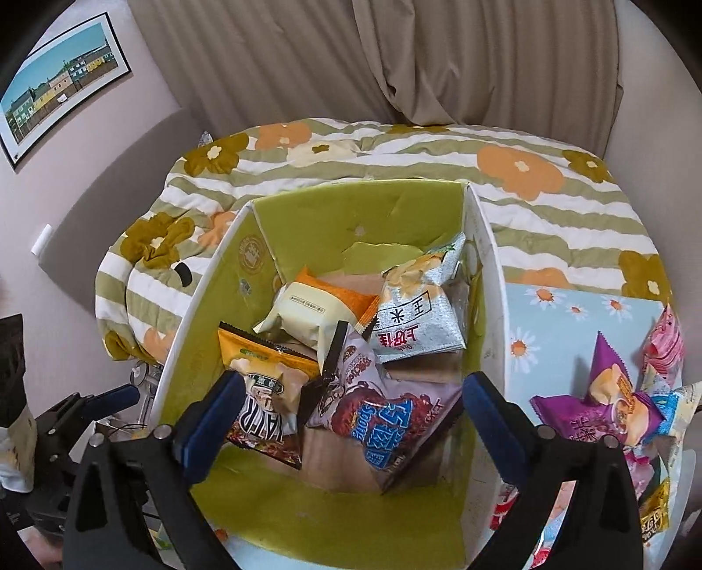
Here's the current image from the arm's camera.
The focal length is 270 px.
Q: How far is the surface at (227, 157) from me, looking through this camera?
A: 91.6 centimetres
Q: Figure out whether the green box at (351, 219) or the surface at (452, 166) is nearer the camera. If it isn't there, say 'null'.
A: the green box at (351, 219)
